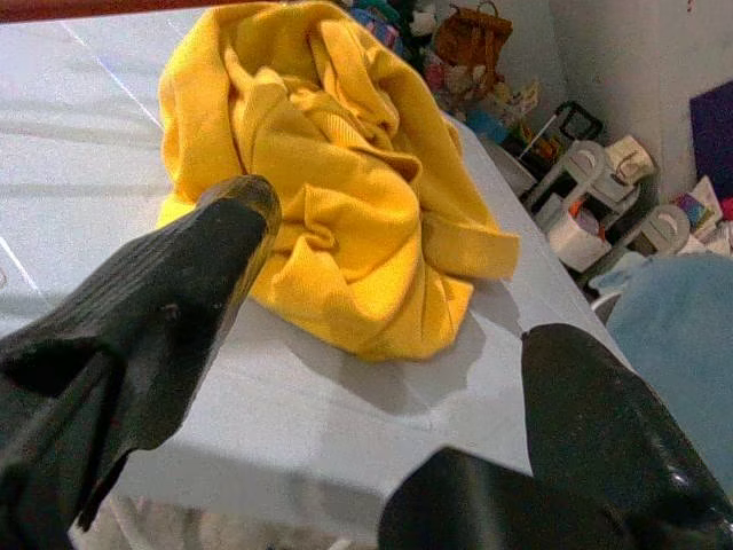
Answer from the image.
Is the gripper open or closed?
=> The gripper is open, with its fingers apart.
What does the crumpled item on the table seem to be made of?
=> It seems to be made of soft knitted fabric.
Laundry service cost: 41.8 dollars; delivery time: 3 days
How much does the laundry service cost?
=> 41.8 dollars
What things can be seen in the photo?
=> Yellow garment, pale table, black gripper fingers, brown bag, gray shelving, light blue fabric
What's the range from the camera to the point at <553, 395>, in mm? Answer in JSON.
=> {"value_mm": 87}
